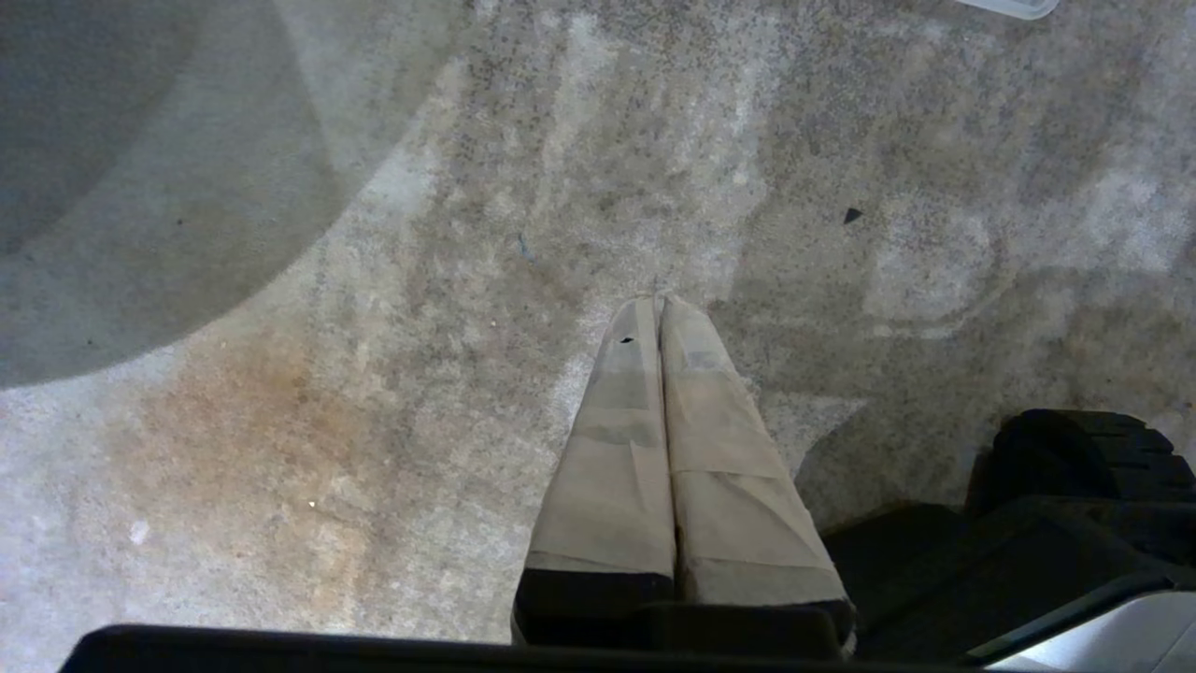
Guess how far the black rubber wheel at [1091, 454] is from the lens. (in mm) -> Approximately 399 millimeters.
